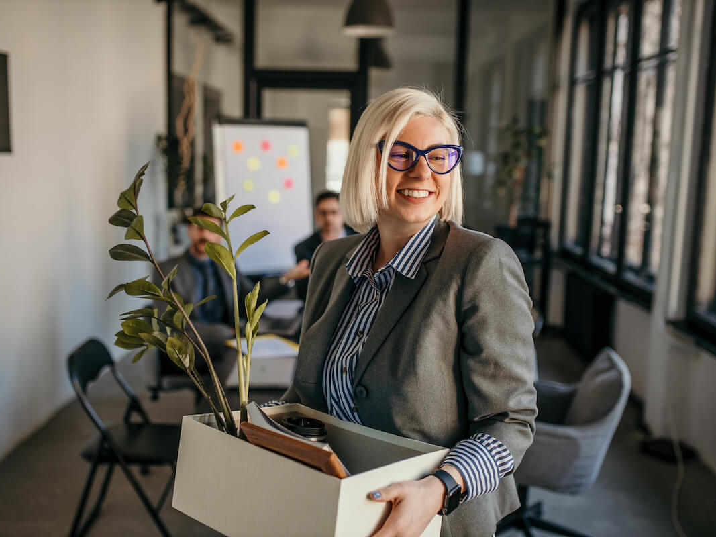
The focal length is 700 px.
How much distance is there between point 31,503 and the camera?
3.44 metres

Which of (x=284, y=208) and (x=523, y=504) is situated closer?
(x=523, y=504)

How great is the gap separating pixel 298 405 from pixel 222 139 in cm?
455

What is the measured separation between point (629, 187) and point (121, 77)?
4.31 metres

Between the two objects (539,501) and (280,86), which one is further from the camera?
(280,86)

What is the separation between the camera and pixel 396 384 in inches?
50.1

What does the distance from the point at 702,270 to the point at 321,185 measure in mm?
4346

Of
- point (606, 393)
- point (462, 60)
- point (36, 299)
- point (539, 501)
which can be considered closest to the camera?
point (606, 393)

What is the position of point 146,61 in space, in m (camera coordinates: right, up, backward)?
(-2.02, 1.98, -6.64)

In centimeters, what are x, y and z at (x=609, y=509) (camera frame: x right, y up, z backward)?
(126, -120, -352)

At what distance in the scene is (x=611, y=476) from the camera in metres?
3.90

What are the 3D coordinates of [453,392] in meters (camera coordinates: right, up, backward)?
(0.17, -0.23, -1.28)

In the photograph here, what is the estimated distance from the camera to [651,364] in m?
4.54

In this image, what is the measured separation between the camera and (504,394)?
1.23 meters

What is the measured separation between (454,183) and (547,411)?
185 centimetres

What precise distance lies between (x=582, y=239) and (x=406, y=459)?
6.29m

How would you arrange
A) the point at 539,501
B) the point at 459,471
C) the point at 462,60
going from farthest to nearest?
the point at 462,60
the point at 539,501
the point at 459,471

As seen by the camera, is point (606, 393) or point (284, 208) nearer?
point (606, 393)

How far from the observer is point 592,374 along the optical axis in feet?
9.49

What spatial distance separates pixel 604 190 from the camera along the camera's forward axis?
21.0 ft

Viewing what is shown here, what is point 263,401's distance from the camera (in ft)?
8.38

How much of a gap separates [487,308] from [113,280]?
5.19 metres

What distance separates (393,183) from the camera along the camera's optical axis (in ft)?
4.43
